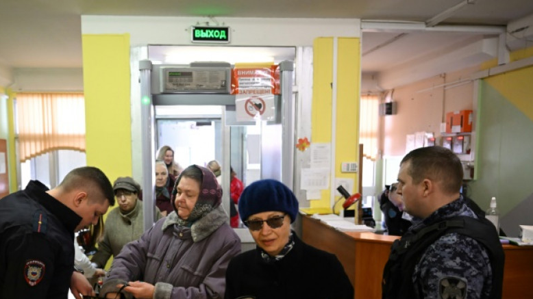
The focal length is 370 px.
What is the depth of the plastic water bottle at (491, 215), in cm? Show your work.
Edges: (494, 196), (496, 230)
Physical size ≈ 22.0 cm
Size in pixels = √((496 − 494)² + (230 − 196)²) = 34 px
Distance from the camera = focal length × physical size ÷ size in pixels = 370 × 22.0 ÷ 34 = 239.4 cm
